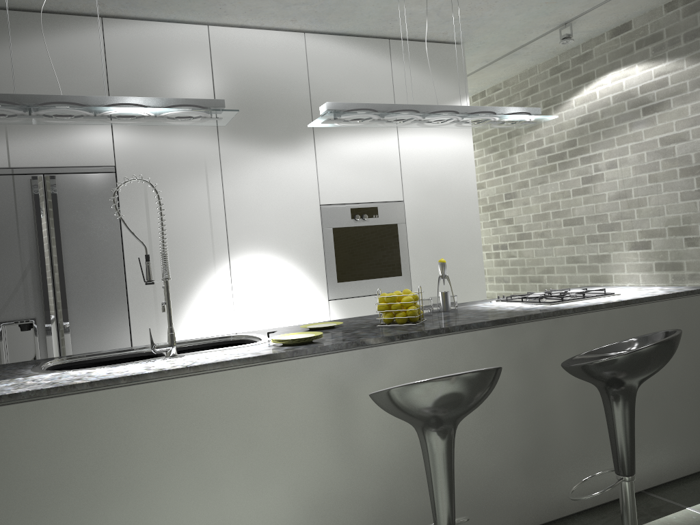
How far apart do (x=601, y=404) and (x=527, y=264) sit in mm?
3322

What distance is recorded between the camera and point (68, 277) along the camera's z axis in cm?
369

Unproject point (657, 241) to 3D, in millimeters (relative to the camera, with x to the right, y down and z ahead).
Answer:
(2410, -163, 4754)

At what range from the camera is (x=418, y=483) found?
2516 mm

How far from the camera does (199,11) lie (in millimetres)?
3951

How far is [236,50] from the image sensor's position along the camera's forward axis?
4204 mm

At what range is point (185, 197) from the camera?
13.2ft

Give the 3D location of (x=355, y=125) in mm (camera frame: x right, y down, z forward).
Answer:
(28, -755, 3340)

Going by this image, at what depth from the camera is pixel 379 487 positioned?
2.44 metres

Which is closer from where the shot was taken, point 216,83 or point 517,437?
point 517,437

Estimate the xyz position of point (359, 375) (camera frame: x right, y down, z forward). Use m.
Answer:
(0.04, 0.45, 2.42)

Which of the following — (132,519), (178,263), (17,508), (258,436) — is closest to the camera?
(17,508)

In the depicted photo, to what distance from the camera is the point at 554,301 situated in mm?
3215

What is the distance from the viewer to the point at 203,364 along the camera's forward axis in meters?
2.18

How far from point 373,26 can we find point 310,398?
313 centimetres

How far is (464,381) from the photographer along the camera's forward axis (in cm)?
186

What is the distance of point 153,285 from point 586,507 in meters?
2.81

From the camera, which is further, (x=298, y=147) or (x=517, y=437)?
(x=298, y=147)

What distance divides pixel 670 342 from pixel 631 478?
1.91 feet

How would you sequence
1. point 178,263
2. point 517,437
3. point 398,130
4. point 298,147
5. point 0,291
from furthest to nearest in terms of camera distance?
1. point 398,130
2. point 298,147
3. point 178,263
4. point 0,291
5. point 517,437

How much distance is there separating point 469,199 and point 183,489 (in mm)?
3492

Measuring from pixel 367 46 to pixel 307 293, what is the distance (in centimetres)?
194

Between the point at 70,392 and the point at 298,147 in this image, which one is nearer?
the point at 70,392
